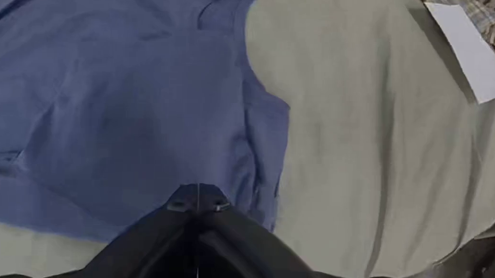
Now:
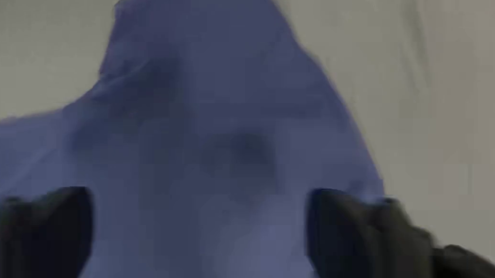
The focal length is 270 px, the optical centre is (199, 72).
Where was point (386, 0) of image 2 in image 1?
out of view
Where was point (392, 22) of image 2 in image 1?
out of view
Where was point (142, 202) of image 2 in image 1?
[133, 6]
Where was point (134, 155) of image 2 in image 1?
out of view
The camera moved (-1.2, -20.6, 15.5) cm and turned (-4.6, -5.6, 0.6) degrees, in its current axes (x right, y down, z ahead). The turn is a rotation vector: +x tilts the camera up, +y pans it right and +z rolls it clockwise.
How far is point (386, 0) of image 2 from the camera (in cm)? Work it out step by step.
Match in image 1: out of view, so can't triangulate
Depth by eye: about 23.7 cm
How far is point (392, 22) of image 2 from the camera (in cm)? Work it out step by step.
Match in image 1: out of view, so can't triangulate
Depth by eye: about 22.1 cm
